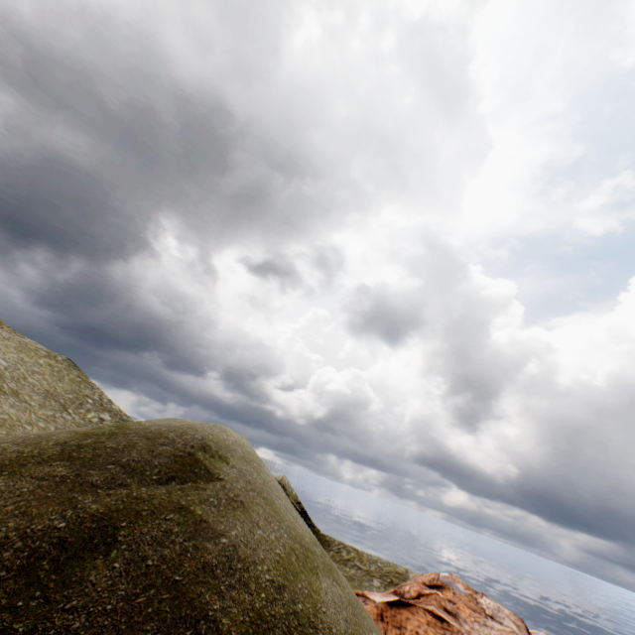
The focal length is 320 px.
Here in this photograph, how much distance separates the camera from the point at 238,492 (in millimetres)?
7262

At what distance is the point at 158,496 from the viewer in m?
6.29

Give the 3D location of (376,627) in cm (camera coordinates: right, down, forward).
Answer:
(155, 813, 833)

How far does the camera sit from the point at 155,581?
188 inches

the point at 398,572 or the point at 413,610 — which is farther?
the point at 398,572

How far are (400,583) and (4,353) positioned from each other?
37.5m

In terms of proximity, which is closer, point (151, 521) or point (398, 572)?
point (151, 521)

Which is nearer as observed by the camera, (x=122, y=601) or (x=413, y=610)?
(x=122, y=601)

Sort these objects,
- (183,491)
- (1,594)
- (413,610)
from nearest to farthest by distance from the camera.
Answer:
(1,594), (183,491), (413,610)

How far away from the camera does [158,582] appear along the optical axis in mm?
4766

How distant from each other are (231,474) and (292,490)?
23885mm

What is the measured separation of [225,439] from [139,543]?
165 inches

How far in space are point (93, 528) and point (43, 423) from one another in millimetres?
27258

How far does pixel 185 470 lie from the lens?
725 cm

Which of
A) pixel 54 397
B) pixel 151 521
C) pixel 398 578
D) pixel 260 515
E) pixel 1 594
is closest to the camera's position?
pixel 1 594

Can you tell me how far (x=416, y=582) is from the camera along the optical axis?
2117 cm

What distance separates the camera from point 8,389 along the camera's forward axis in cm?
2450

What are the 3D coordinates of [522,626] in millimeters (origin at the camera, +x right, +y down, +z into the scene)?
(15356, 23165, 23797)

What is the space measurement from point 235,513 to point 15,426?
24.2m

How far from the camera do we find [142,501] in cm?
607

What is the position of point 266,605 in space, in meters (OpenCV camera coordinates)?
(-0.84, 4.72, 5.20)

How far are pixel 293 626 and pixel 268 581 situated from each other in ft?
2.40

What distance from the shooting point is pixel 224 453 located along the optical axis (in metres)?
8.42
